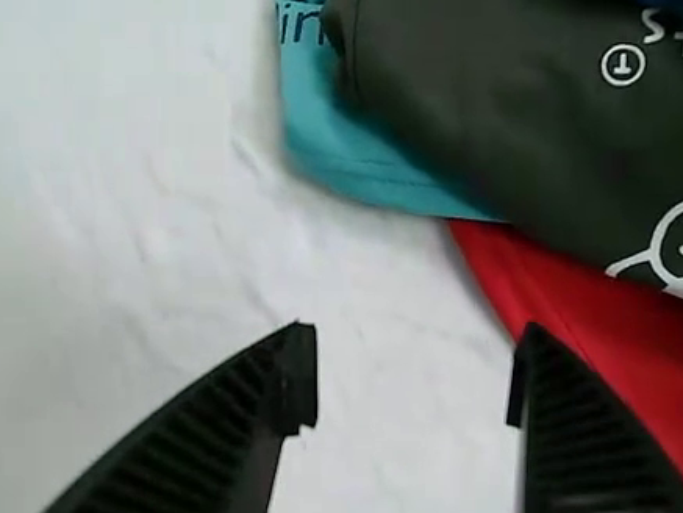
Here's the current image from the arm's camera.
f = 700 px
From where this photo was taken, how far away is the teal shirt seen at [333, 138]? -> The teal shirt seen at [333, 138] is at a depth of 25.4 cm.
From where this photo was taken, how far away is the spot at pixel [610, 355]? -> The spot at pixel [610, 355] is at a depth of 25.2 cm.
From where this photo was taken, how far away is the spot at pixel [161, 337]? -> The spot at pixel [161, 337] is at a depth of 29.5 cm.
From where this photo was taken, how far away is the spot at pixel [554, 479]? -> The spot at pixel [554, 479] is at a depth of 9.1 cm.
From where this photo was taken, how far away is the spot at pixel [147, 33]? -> The spot at pixel [147, 33] is at a depth of 30.3 cm.
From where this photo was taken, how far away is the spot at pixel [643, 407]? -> The spot at pixel [643, 407] is at a depth of 25.0 cm.
